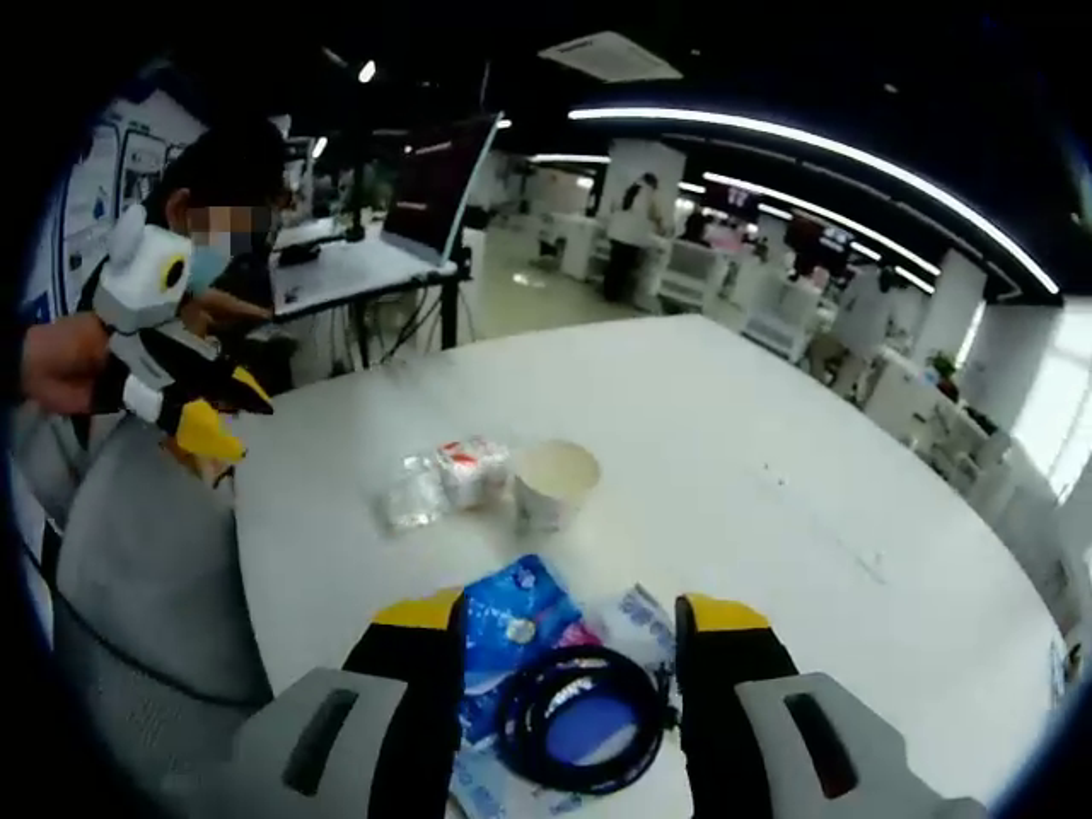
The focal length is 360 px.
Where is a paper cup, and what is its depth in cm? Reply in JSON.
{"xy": [555, 473], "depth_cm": 28.2}
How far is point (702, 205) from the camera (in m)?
2.771
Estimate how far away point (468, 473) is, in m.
0.297
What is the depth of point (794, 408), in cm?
64.3
